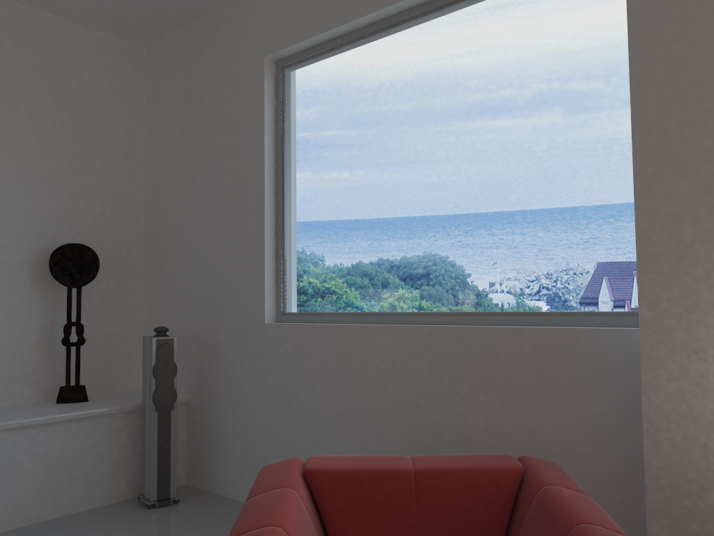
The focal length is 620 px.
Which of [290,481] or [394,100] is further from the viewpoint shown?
[394,100]

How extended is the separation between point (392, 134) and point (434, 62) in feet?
1.52

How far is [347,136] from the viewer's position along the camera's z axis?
12.6 ft

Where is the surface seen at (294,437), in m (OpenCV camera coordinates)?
(-0.39, 1.06, 3.86)

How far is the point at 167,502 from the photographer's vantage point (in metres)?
4.08

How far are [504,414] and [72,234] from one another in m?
3.44

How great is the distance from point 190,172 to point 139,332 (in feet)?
4.53

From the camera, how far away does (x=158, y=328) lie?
4189 mm

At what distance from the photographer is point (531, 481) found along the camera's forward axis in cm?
212

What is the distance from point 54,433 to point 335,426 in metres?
1.81

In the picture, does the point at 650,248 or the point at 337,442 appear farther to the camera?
the point at 337,442

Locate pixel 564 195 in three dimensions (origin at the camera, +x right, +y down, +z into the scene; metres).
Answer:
(0.98, -0.35, 2.93)

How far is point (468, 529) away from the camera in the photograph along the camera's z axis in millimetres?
2080

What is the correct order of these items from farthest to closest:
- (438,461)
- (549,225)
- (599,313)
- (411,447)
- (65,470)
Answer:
(65,470) > (411,447) > (549,225) > (599,313) > (438,461)

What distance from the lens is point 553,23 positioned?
9.85 feet

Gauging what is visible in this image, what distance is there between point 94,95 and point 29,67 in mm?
491

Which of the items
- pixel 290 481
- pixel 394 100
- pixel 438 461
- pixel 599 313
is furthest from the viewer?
pixel 394 100

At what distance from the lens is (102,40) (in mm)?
4905

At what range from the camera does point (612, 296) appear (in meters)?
2.77

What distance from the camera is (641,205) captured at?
2.39m

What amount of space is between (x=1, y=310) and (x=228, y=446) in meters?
1.82

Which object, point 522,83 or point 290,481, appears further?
point 522,83

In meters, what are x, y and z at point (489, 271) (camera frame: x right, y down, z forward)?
(0.68, 0.02, 3.17)
